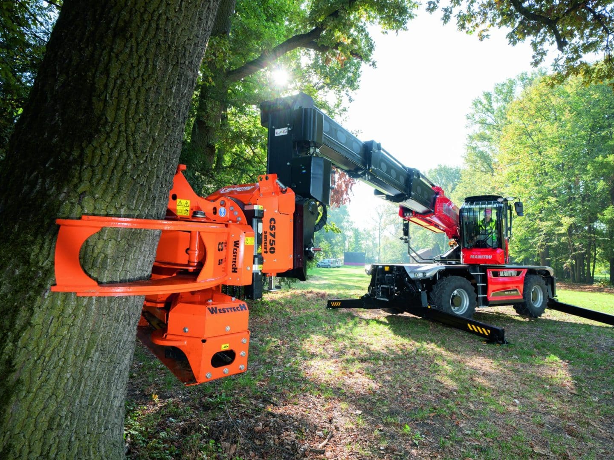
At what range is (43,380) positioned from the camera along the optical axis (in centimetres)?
186

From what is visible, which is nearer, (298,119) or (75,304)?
(75,304)

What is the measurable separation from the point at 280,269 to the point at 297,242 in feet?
1.29

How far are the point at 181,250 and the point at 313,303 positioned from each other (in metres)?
7.51

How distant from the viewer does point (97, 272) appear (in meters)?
1.99

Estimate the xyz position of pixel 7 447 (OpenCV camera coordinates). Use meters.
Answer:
(-1.47, 1.06, 1.80)

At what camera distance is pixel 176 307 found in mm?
2909

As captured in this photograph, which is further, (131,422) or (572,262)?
(572,262)

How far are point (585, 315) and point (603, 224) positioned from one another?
53.7 feet

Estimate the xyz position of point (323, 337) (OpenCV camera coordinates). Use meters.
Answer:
(0.30, 1.94, 6.40)

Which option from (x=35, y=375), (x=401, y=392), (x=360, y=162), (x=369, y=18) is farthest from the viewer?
(x=369, y=18)

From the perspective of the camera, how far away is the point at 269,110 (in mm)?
4402

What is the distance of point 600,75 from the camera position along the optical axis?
6946mm

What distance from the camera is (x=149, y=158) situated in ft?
6.89

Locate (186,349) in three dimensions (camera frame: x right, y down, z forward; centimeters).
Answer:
(-95, 94, 284)

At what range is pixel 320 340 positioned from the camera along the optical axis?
20.1ft

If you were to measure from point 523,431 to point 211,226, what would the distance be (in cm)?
334

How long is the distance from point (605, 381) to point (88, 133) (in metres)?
6.14

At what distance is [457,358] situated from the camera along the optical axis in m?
5.22

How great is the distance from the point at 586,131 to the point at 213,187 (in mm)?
23189

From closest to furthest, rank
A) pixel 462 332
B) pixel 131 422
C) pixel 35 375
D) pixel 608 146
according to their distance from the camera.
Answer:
pixel 35 375
pixel 131 422
pixel 462 332
pixel 608 146

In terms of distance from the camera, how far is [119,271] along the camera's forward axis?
6.84 feet

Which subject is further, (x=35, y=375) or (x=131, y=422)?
(x=131, y=422)
